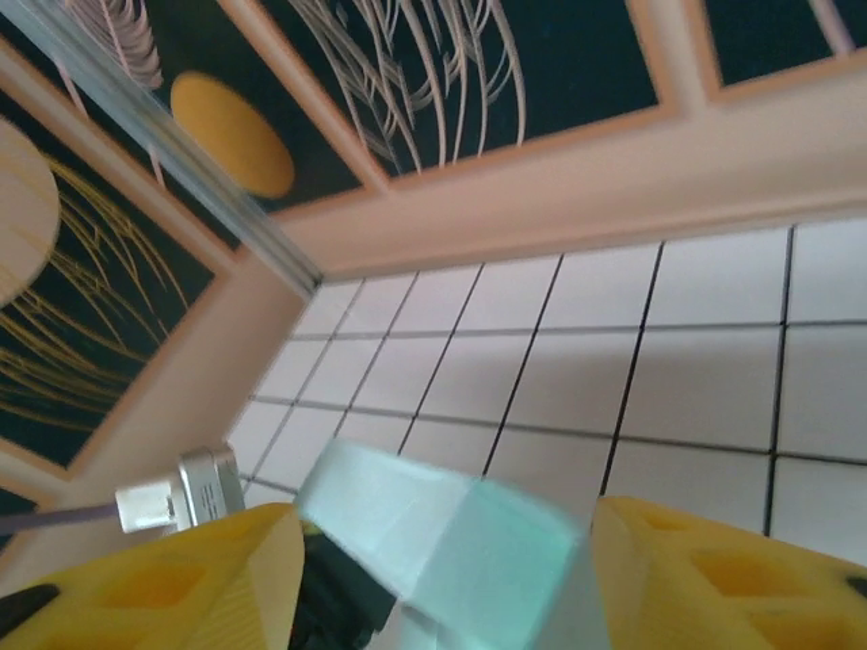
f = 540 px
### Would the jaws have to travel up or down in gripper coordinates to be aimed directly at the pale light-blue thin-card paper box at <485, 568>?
Shift down.

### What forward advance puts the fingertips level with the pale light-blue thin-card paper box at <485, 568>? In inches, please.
About 1.0 inches along the axis.

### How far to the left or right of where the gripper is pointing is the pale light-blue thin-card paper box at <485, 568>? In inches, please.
I'd say 0.4 inches to the right.

